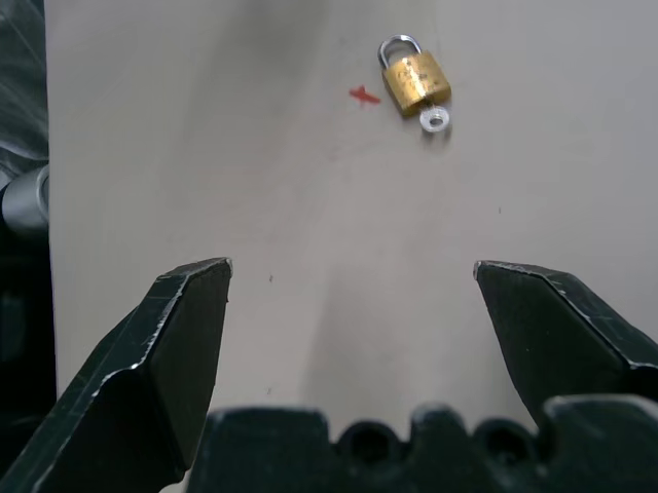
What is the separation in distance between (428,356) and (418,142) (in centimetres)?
8.6

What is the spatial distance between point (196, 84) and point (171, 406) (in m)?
0.18

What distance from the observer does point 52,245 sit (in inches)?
7.54

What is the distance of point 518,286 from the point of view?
0.273 ft

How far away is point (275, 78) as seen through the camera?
0.19m

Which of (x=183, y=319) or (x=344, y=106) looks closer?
(x=183, y=319)

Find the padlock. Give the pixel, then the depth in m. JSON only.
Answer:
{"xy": [415, 79], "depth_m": 0.164}

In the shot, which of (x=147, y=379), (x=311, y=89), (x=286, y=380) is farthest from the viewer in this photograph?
(x=311, y=89)

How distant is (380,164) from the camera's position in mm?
169

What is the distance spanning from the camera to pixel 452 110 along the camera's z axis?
6.67 inches

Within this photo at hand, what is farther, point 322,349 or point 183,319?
point 322,349

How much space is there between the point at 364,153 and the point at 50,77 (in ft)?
0.64

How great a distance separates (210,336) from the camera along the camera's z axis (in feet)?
0.27

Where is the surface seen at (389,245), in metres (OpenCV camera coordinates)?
(0.025, 0.001, 0.156)

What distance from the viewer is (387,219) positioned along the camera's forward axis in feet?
0.53

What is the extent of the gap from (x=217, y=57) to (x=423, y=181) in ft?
0.41

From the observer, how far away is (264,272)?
0.16m

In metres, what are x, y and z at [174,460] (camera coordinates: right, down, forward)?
(-0.025, 0.036, 0.066)
